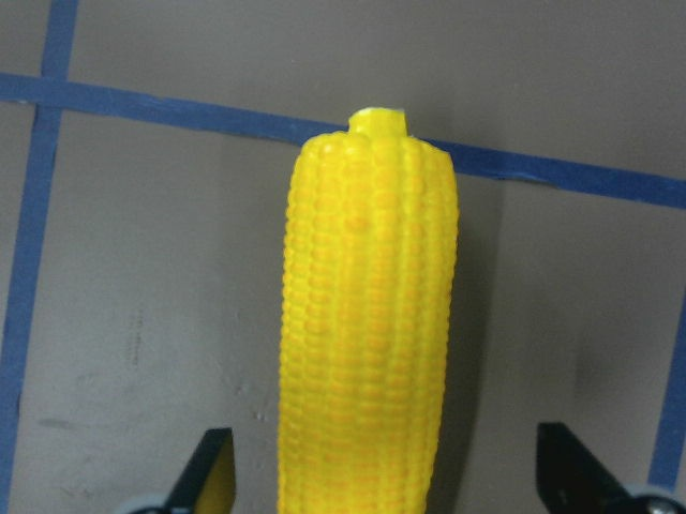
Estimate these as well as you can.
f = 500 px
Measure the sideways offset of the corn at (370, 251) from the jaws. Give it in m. left by 0.005 m
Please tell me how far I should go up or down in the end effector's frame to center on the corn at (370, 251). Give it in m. up by 0.063 m
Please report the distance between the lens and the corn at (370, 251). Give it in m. 0.125 m
